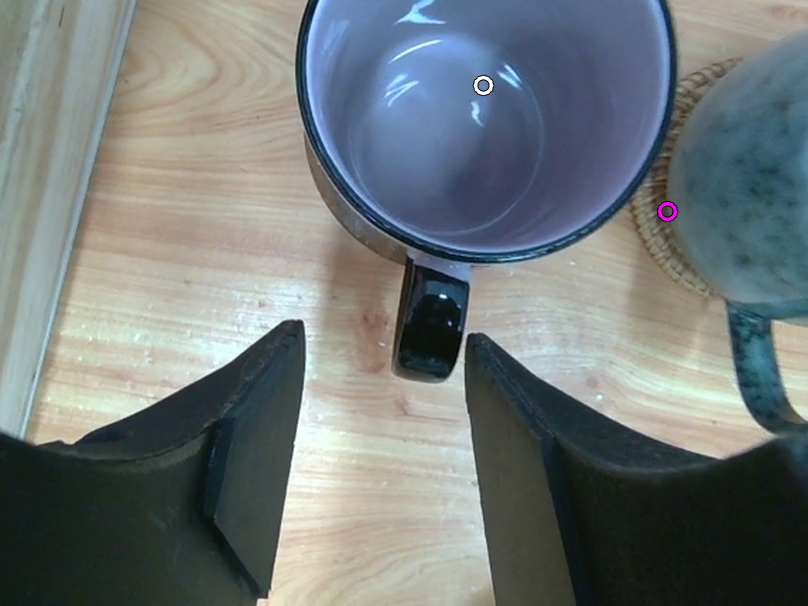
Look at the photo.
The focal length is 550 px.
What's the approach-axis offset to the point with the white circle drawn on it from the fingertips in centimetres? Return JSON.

{"result_cm": 10.3}

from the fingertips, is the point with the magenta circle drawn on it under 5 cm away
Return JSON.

{"result": false}

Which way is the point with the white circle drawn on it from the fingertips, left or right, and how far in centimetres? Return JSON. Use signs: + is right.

{"right_cm": 3.5}

